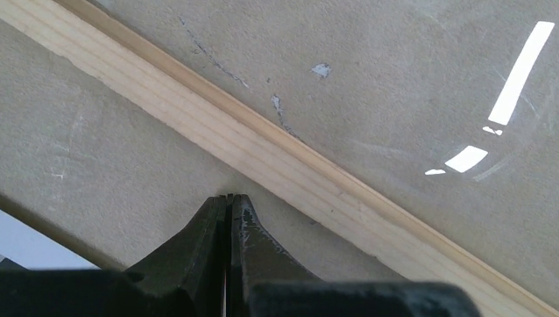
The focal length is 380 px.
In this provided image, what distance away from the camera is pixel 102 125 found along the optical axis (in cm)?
13.9

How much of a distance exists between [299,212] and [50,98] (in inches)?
4.20

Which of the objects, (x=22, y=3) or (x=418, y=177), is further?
(x=418, y=177)

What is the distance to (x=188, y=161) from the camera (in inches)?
5.74

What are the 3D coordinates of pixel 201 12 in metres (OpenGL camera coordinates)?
(-0.029, 0.054, -0.136)

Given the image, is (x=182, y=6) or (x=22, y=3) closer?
(x=22, y=3)

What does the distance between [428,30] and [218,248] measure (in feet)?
0.37

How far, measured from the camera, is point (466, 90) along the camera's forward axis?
15.3cm

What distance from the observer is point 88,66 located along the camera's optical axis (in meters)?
0.12

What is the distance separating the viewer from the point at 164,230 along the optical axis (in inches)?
5.91

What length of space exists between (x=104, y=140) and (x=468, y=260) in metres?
0.15

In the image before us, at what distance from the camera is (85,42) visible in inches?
4.61

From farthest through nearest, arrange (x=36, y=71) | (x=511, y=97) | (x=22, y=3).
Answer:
(x=511, y=97)
(x=36, y=71)
(x=22, y=3)

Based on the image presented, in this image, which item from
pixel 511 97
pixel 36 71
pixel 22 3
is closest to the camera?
pixel 22 3

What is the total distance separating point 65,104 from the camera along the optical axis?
0.14 meters

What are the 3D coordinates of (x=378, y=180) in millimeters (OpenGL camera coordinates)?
(39, -9, -156)

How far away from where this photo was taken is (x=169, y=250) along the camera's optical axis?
0.09 metres

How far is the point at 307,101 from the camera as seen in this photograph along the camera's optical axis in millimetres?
147

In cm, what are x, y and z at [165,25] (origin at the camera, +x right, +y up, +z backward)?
(-4.3, 5.0, -13.5)

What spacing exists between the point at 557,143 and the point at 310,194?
106mm

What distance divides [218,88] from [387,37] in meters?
0.07

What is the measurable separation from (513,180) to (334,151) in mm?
76

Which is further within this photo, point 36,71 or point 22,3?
point 36,71
